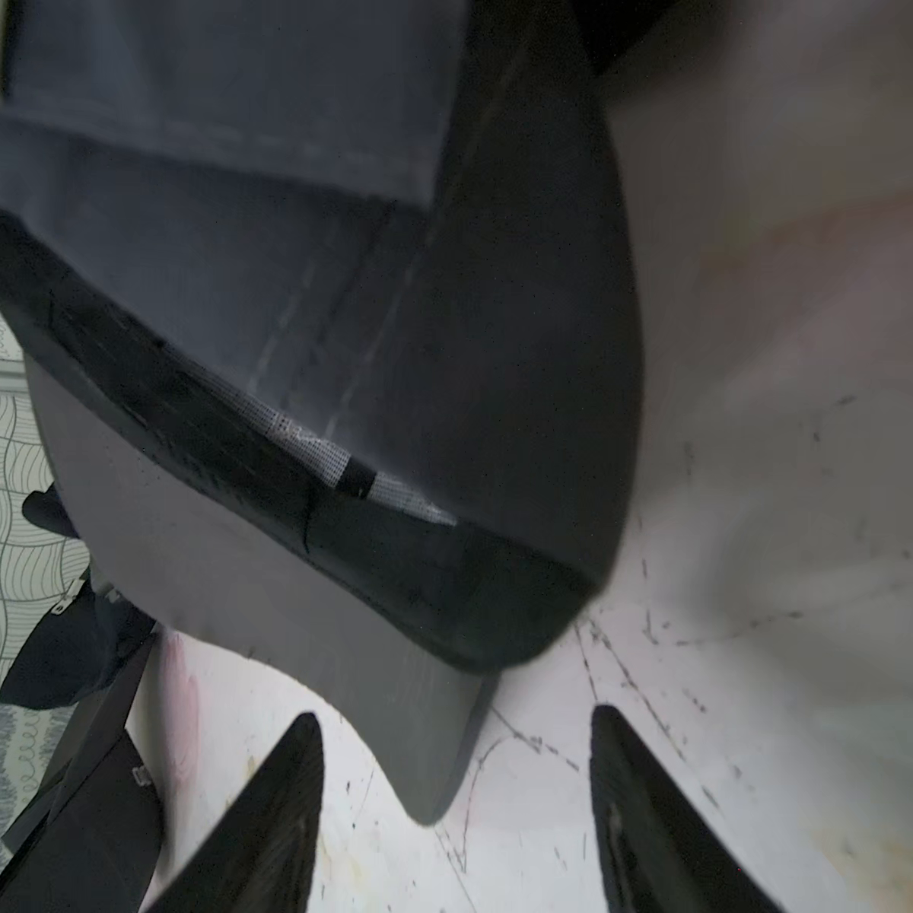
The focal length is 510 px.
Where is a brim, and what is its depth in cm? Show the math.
Position in the image: (423, 758)
Edges: (56, 477), (469, 759)
Apparent span = √((469 - 56)² + (759 - 477)²) = 500 px
Physical span ≈ 16.5 cm
Depth = focal length × physical span / apparent span = 510 × 16.5 / 500 = 16.8 cm
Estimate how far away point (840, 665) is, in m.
0.093
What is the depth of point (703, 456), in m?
0.111
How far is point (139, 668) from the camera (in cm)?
46.6
